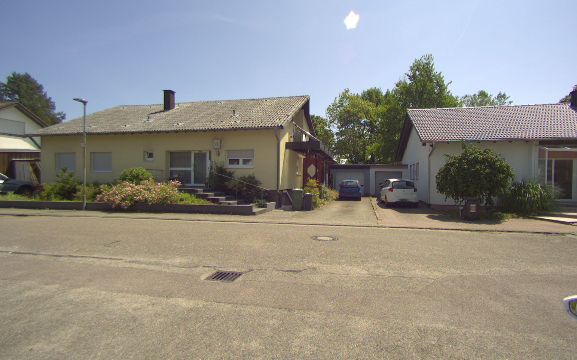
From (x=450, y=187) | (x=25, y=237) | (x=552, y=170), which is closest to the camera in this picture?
(x=25, y=237)

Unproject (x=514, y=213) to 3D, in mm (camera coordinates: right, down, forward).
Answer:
(9939, 1330, 13159)

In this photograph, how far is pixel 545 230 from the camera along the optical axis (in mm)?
9709

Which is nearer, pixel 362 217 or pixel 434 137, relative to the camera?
pixel 362 217

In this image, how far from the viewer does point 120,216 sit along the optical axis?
1085cm

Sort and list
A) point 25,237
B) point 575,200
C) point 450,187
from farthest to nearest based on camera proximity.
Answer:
point 575,200 → point 450,187 → point 25,237

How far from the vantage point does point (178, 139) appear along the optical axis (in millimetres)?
17036

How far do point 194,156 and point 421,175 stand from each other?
45.5 ft

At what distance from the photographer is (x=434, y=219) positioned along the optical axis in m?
11.4

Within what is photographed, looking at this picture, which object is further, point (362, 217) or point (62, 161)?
point (62, 161)

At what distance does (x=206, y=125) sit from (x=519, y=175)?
16525 mm

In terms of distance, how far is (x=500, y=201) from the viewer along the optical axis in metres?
14.2

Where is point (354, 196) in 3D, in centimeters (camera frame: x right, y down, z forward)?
(490, 104, 2284)

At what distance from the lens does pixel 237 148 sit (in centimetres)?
1641

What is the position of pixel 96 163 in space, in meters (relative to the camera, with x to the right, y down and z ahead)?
(-12.26, -1.16, 18.63)

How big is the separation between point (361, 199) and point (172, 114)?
44.8ft

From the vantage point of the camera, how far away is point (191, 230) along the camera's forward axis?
27.1 ft

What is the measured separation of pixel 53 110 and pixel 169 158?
44.4 meters

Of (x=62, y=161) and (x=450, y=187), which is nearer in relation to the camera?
(x=450, y=187)

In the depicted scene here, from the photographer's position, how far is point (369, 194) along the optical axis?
2433 cm

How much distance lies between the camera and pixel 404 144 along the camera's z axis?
2574cm

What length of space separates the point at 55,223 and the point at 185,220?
12.2ft

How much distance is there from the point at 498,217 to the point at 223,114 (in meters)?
15.1
